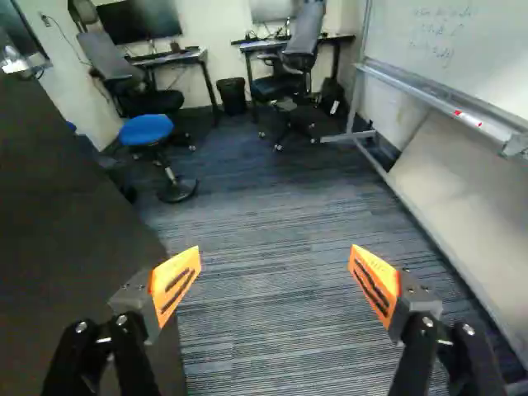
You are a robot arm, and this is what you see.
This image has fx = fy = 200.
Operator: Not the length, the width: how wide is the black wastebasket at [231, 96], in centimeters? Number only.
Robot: 32
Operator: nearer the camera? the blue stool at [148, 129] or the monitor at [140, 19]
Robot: blue stool
